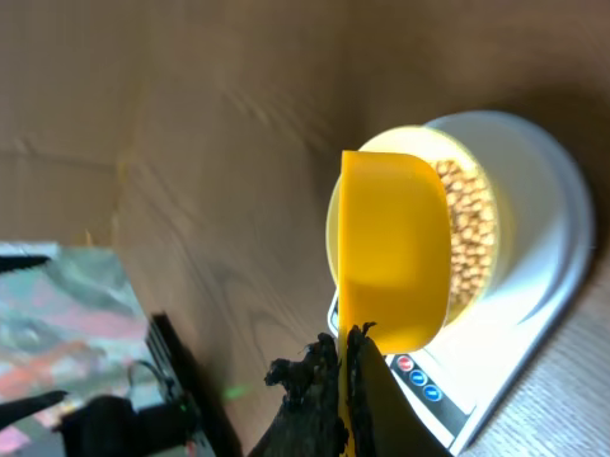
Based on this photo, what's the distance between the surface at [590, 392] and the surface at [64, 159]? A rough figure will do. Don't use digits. Nine hundred forty-six millimetres
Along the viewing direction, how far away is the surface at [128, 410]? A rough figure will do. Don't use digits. Five hundred forty-two millimetres
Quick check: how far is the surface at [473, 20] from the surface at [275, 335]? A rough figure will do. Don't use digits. Three hundred sixty millimetres
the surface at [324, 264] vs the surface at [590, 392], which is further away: The surface at [324, 264]
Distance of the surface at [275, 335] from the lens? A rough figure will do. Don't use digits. Four hundred sixty-eight millimetres
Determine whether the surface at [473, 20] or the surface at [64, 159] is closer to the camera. The surface at [473, 20]
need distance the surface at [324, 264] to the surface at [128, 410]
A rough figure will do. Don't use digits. Three hundred forty-four millimetres
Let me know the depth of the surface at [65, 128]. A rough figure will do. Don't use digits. Eight hundred forty millimetres
